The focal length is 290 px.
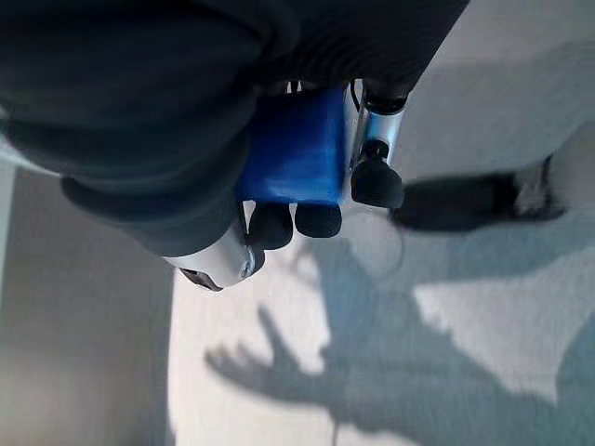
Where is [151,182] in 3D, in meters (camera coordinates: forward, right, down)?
(0.060, -0.027, -0.011)

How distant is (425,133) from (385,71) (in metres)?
0.382

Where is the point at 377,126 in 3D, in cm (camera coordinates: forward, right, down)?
(11.6, 3.7, -4.4)

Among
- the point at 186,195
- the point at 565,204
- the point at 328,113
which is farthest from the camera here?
the point at 565,204

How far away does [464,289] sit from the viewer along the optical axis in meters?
0.397

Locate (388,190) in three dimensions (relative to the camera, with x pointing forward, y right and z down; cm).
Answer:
(11.2, 4.0, -1.8)

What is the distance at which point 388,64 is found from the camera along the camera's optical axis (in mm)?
81

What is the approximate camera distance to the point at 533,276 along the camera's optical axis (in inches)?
14.99

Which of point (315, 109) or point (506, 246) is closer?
point (315, 109)

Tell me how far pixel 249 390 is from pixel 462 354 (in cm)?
29.4

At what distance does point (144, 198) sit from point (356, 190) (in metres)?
0.079

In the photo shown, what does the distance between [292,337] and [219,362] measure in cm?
11.5

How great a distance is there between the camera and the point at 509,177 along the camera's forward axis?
38.6cm

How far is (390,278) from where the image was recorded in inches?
16.28

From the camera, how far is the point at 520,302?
38.1 centimetres

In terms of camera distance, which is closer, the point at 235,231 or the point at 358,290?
the point at 235,231

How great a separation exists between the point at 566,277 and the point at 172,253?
48.8cm

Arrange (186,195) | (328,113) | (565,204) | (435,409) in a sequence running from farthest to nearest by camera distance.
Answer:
(435,409) → (565,204) → (328,113) → (186,195)

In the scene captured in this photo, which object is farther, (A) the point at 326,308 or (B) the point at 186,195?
(A) the point at 326,308

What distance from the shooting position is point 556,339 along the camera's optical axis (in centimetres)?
36.8

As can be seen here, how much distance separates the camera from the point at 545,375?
1.201 feet

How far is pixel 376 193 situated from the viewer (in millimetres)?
112
